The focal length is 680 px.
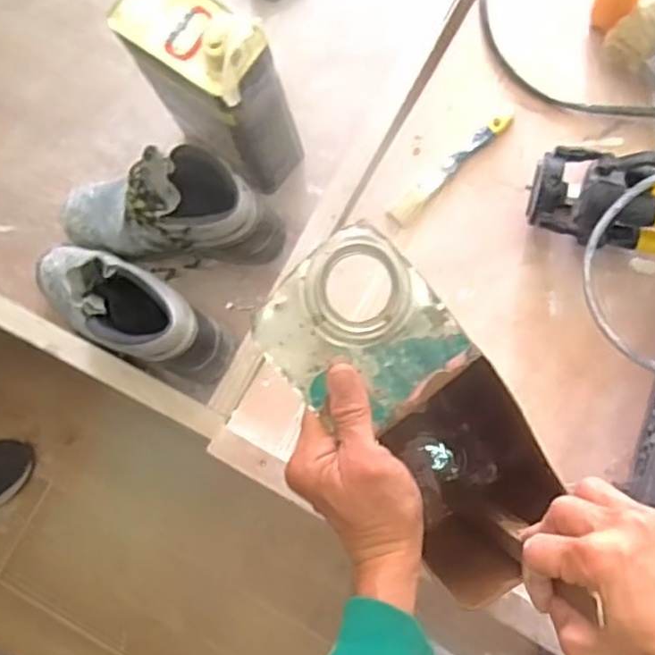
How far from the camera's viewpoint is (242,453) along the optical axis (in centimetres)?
69.4

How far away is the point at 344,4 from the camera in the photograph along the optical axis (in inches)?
40.29

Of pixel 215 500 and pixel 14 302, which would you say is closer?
pixel 14 302

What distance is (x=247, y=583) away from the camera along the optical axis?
1190 mm

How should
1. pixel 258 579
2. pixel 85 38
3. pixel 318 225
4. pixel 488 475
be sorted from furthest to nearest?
pixel 258 579
pixel 85 38
pixel 318 225
pixel 488 475

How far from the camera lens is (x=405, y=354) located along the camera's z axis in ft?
1.344

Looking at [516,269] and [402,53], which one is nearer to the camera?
[516,269]

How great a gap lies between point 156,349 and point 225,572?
1.848 ft

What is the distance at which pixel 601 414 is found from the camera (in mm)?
664

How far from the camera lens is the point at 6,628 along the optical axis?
1.235 metres

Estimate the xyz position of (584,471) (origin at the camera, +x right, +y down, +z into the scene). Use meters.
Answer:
(0.260, 0.146, 0.657)

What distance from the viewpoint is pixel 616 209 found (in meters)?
0.617

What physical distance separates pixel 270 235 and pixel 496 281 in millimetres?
318

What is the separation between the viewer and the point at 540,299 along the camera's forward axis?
706 millimetres

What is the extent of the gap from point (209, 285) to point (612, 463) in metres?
0.576

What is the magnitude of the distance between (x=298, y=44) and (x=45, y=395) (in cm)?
77.2

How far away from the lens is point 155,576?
1218mm

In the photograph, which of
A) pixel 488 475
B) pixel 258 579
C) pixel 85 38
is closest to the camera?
pixel 488 475

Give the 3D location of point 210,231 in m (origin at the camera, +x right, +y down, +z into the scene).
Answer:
(-0.135, -0.109, 0.823)

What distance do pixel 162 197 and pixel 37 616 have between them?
851mm

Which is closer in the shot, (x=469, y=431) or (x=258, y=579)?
(x=469, y=431)

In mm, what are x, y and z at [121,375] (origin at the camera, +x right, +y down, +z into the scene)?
(-267, 66, 906)

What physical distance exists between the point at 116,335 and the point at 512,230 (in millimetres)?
462
